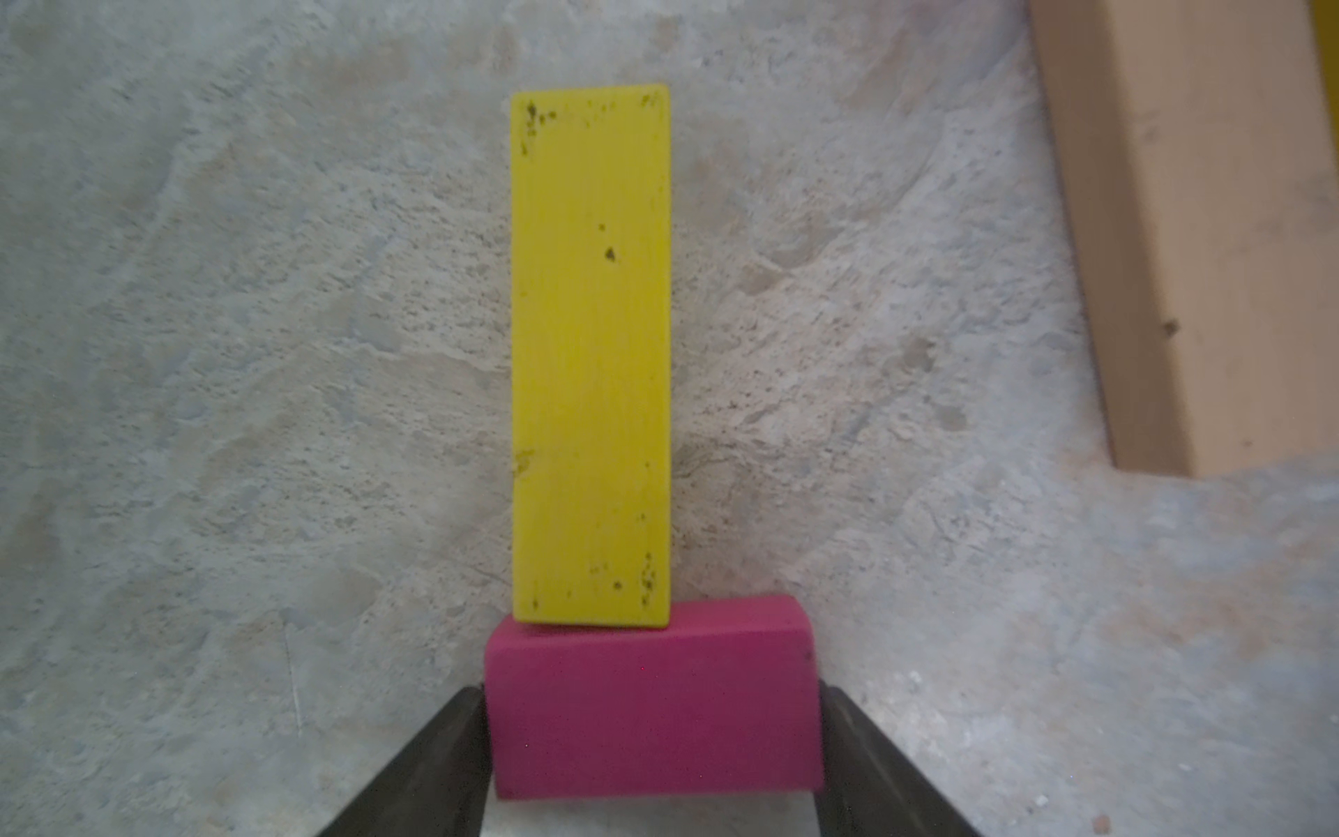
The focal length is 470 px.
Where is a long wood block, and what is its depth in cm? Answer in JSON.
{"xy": [588, 137], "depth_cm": 7.8}
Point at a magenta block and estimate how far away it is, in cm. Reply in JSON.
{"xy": [685, 707], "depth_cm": 7.8}
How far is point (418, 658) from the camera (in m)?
0.096
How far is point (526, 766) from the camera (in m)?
0.080
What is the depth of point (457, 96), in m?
0.091
